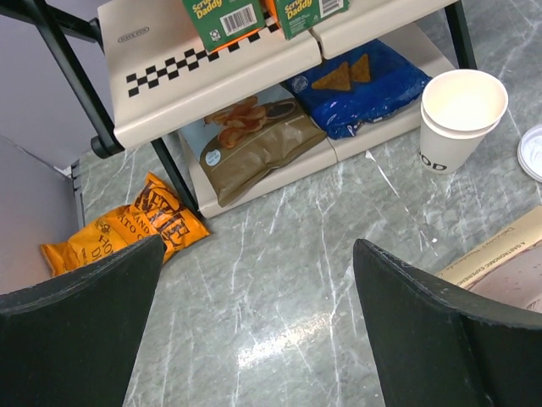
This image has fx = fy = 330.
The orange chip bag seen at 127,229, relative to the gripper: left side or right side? Left, that's it.
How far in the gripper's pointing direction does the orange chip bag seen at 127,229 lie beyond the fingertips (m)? Still 0.216 m.
